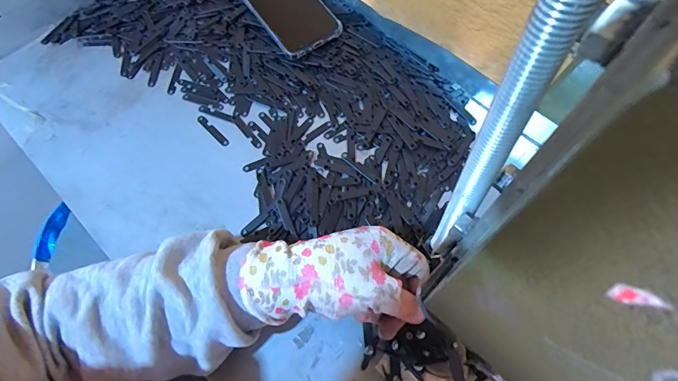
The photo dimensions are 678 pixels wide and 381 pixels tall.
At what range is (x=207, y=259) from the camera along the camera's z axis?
287mm

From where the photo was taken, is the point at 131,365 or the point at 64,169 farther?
the point at 64,169

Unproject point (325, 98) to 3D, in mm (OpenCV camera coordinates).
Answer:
(-16, -106, 466)

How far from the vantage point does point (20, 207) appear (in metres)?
1.367

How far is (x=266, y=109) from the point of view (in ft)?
1.519

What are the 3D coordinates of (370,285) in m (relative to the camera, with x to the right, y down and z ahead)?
(0.022, 0.067, 0.286)

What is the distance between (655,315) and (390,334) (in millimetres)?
271

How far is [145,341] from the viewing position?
282mm

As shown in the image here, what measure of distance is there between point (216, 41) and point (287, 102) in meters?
0.133

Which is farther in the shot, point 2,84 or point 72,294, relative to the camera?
point 2,84

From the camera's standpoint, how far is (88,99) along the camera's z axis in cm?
47.3

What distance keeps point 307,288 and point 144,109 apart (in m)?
0.316

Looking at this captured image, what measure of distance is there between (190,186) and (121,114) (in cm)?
13.3

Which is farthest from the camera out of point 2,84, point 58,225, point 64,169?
point 58,225

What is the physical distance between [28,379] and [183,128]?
0.880ft

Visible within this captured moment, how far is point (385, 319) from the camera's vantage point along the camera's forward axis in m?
0.317

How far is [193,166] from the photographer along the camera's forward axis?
1.417 feet

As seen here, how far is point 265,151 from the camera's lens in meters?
0.437

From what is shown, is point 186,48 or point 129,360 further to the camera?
point 186,48

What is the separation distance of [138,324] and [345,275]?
150 millimetres

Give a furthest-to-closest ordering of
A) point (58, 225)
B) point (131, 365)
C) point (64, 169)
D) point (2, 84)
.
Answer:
point (58, 225) → point (2, 84) → point (64, 169) → point (131, 365)

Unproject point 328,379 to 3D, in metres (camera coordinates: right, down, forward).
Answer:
(-0.009, 0.161, 0.345)

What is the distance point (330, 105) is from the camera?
1.520 feet
